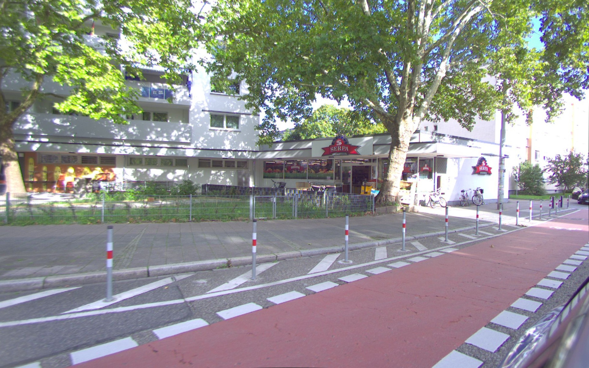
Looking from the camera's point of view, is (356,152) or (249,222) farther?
(356,152)

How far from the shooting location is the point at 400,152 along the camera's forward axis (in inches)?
563

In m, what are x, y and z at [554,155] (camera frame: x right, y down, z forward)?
(38.45, -3.49, 44.42)

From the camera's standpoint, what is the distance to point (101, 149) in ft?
66.7

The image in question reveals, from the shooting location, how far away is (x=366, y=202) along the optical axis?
13520mm

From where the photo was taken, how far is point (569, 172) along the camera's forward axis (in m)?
38.5

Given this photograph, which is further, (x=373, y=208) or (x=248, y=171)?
(x=248, y=171)

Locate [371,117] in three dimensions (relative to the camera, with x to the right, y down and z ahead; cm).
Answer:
(592, -439, 2213)

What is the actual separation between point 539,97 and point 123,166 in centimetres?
2720

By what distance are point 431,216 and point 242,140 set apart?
16351mm

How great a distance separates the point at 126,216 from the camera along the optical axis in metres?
9.73

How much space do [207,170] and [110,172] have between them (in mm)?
6844

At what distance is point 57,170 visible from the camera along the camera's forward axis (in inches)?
833

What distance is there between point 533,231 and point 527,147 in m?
36.6

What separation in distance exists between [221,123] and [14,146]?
523 inches

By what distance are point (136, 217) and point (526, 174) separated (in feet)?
135

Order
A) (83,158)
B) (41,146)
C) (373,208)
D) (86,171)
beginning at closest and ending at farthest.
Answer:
(373,208), (41,146), (86,171), (83,158)

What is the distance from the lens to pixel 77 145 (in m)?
19.9

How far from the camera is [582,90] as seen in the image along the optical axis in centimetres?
1545

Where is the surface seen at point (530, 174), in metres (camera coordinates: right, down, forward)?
(27.48, -0.73, 34.91)

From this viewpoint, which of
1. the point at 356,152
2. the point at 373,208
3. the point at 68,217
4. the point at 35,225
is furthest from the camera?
the point at 356,152

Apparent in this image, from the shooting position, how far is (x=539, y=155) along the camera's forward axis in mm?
42391
